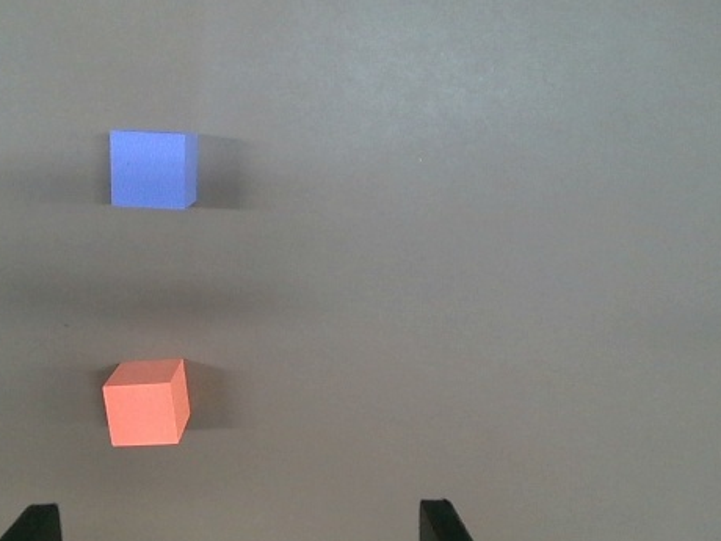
If y grows downward from the top of the photo, does the purple block at column 152, row 171 have a bigger y than the orange block at column 144, row 402?
[A] yes
[B] no
B
Suppose the gripper picks items starting from the bottom of the frame and working up. Which of the orange block at column 144, row 402 or the purple block at column 152, row 171 does it pick second?
[A] the purple block
[B] the orange block
A
